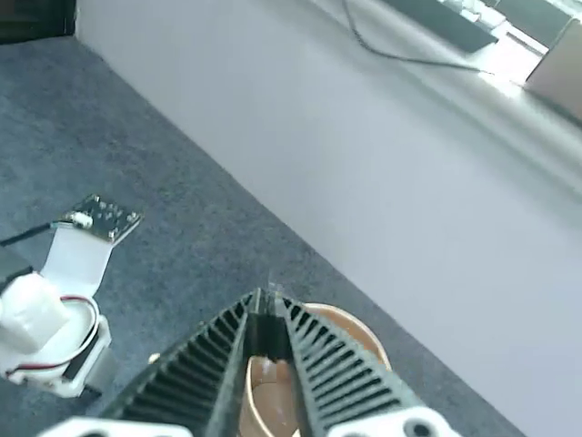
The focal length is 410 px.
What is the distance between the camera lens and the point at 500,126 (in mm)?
330

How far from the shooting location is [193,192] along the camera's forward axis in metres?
0.524

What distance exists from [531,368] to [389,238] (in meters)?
0.192

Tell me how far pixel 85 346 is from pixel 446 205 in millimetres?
328

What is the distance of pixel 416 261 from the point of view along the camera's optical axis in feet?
1.481

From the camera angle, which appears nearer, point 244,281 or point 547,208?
point 547,208

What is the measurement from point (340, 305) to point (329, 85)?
9.81 inches

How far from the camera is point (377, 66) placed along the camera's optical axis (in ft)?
1.285

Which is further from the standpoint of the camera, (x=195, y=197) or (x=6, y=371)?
(x=195, y=197)

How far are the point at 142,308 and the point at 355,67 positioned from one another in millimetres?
309

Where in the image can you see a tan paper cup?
[353,330]

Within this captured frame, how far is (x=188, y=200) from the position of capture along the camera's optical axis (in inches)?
20.16

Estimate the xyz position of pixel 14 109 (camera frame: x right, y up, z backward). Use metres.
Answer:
(-0.354, 0.135, -0.505)

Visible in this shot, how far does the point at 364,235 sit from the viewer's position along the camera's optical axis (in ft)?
1.574

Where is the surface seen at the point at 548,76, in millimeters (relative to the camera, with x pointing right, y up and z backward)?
(187, 108, -311)

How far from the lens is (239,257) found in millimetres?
478

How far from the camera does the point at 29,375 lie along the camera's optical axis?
0.224m

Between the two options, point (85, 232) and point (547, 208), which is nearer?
point (85, 232)
